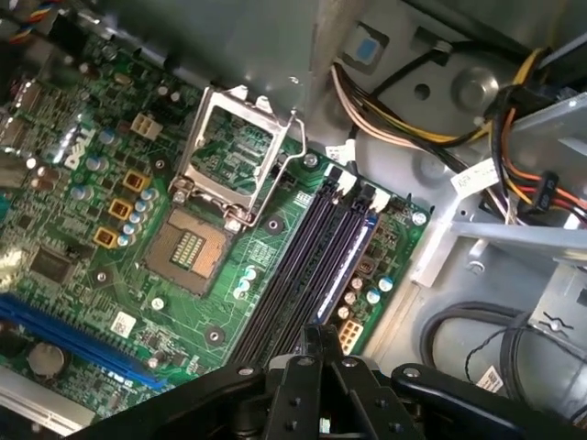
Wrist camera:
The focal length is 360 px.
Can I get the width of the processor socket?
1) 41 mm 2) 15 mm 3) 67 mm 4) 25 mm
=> 1)
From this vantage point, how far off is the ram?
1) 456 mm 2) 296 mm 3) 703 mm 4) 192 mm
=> 4)
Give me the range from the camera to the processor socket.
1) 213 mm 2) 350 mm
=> 1)
